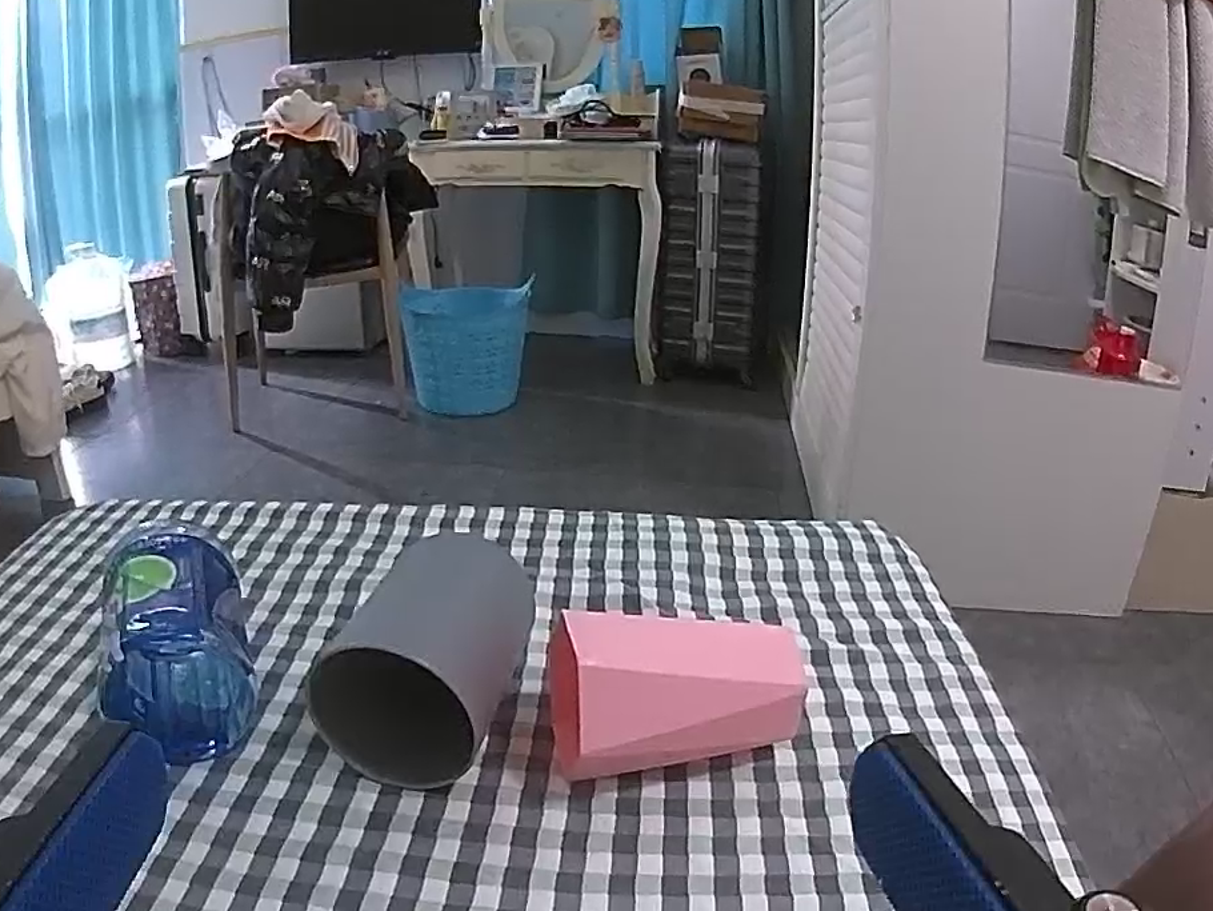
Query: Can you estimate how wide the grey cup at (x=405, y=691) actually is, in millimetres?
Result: 64
